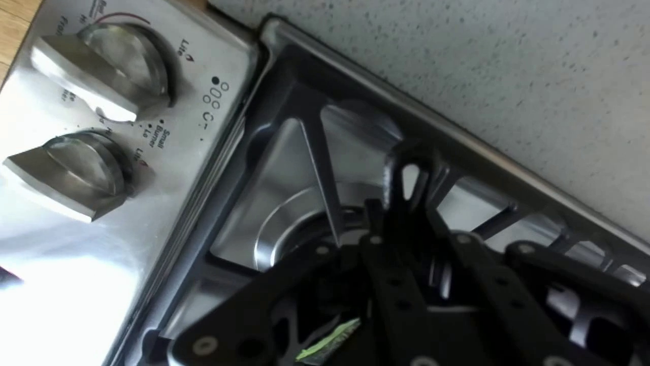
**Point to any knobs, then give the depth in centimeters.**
column 124, row 66, 18.3 cm

